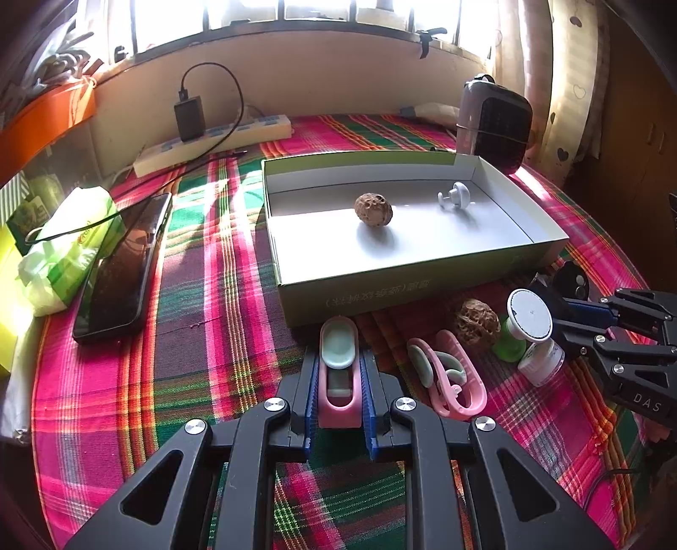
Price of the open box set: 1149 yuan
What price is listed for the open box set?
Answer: The listed price is 1149 yuan.
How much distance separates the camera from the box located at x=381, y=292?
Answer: Its depth is about 135 mm.
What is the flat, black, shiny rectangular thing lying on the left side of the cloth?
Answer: It is a smartphone.
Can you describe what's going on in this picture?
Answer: A black gripper is holding a small pink and pale green item over a table with a bright plaid cloth. In front of it is a shallow open box with a white interior, with small objects in and around it. A phone, a power strip and a sunlit window are also in view.
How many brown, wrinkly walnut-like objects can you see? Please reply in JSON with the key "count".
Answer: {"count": 2}
